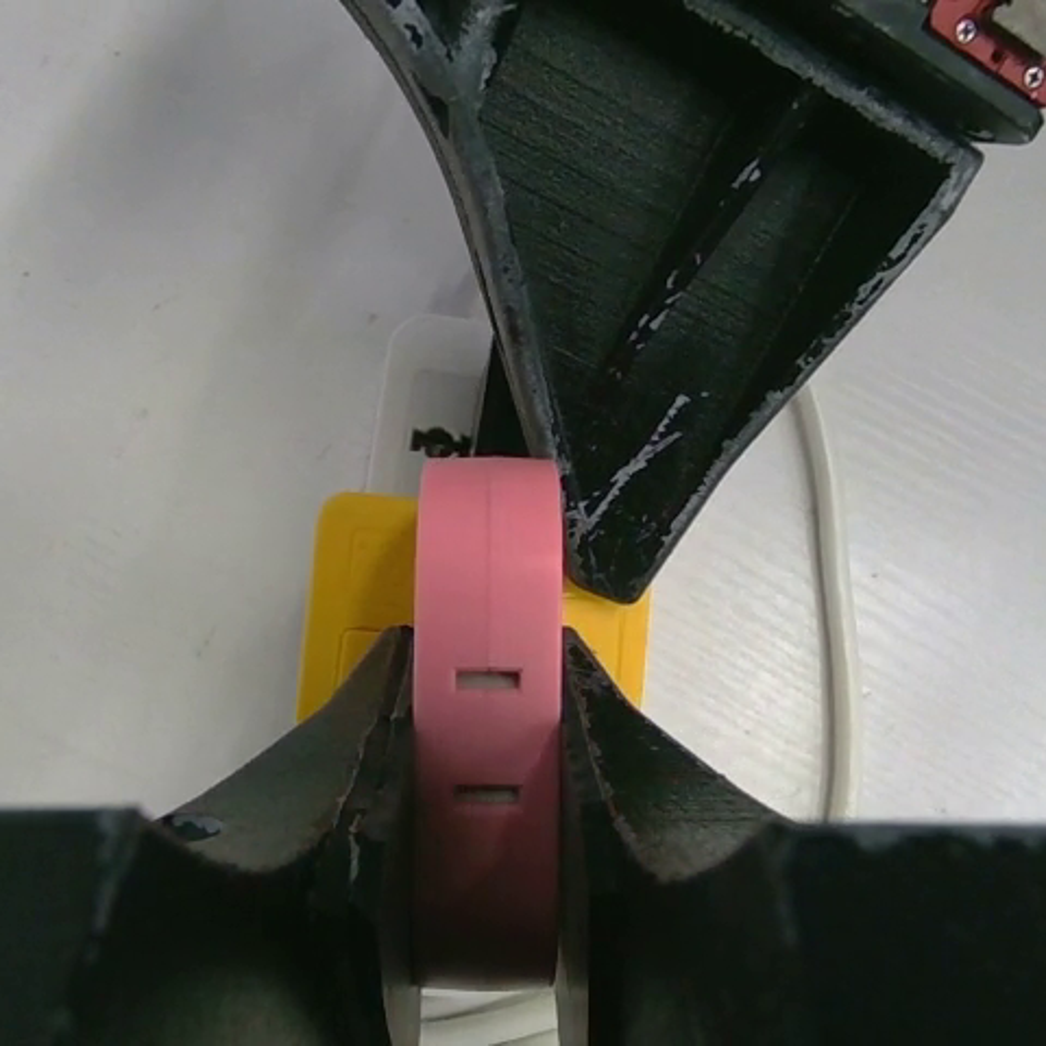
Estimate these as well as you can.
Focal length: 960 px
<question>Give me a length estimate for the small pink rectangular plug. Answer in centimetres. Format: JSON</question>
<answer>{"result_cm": 6.2}</answer>
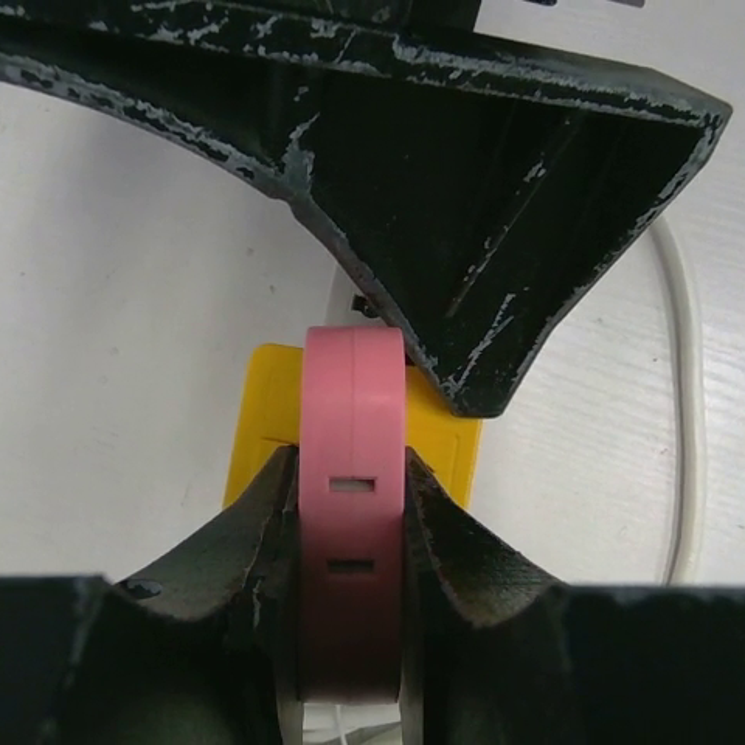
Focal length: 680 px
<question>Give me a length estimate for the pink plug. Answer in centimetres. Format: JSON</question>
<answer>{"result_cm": 6.2}</answer>
